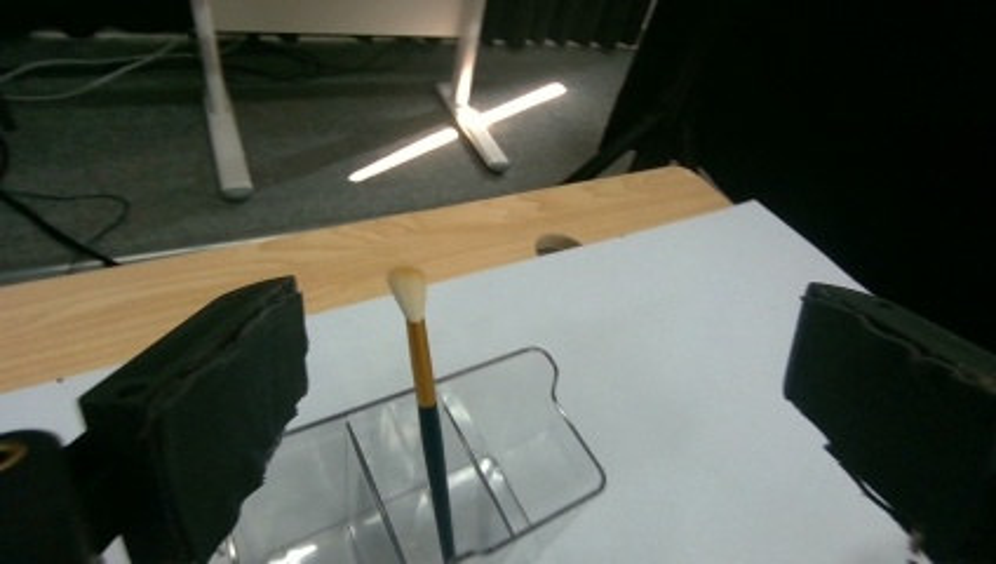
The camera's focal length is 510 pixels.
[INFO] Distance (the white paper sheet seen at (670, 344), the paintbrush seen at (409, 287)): 10.5 inches
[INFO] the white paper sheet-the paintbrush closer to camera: The paintbrush
